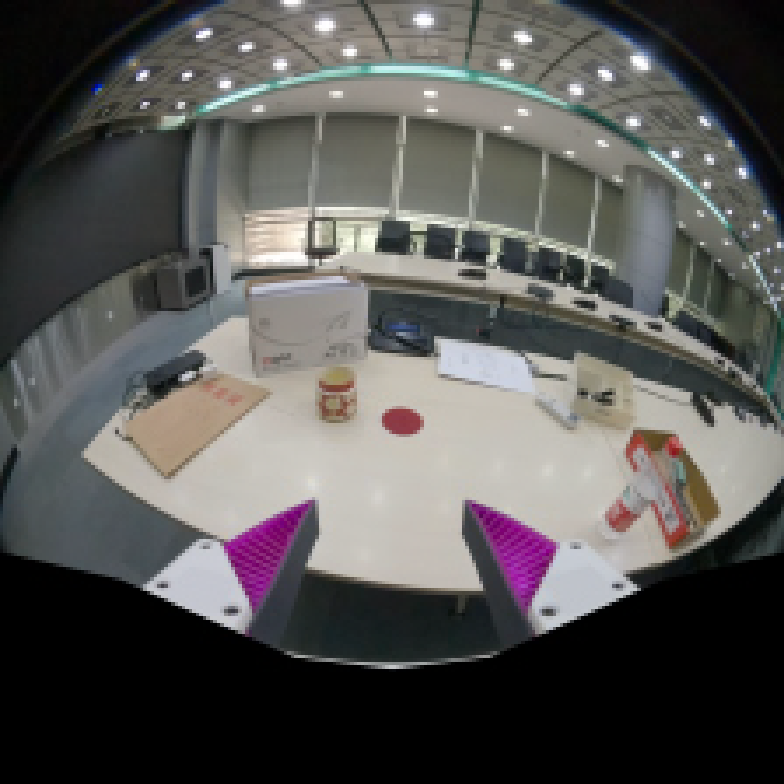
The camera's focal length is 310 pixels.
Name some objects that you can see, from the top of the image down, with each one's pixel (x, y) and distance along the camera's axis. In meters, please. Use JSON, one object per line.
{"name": "black office chair", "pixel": [393, 236], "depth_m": 4.523}
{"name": "black office chair", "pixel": [439, 243], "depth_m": 4.545}
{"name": "black office chair", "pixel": [474, 246], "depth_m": 4.616}
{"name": "black office chair", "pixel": [327, 246], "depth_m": 4.772}
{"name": "black office chair", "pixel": [512, 253], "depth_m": 4.508}
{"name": "black office chair", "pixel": [547, 260], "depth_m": 4.662}
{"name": "black office chair", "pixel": [575, 271], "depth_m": 4.901}
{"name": "black office chair", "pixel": [596, 281], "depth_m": 4.898}
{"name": "black office chair", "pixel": [621, 292], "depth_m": 2.717}
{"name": "white cardboard box", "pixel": [295, 323], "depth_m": 0.722}
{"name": "white paper", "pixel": [470, 362], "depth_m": 0.910}
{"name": "beige box", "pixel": [593, 372], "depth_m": 0.782}
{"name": "red patterned cup", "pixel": [337, 390], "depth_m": 0.601}
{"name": "red round coaster", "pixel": [400, 421], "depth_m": 0.665}
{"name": "brown paper envelope", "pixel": [176, 428], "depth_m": 0.549}
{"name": "white red bottle", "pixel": [638, 495], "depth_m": 0.351}

